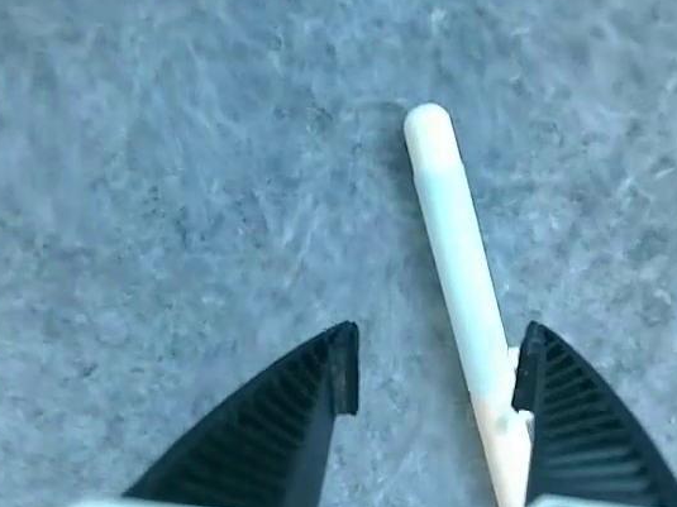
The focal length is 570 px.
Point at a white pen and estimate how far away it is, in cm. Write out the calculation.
Pixel: (457, 254)
Edges: (451, 322), (499, 310)
Apparent size = sqrt((499 - 451)^2 + (322 - 310)^2) = 49 px
Physical size: about 1.2 cm
Distance from the camera = focal length * physical size / apparent size = 570 * 1.2 / 49 = 14.0 cm
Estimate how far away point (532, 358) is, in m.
0.113
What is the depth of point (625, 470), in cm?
8.4
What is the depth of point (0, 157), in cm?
13.5
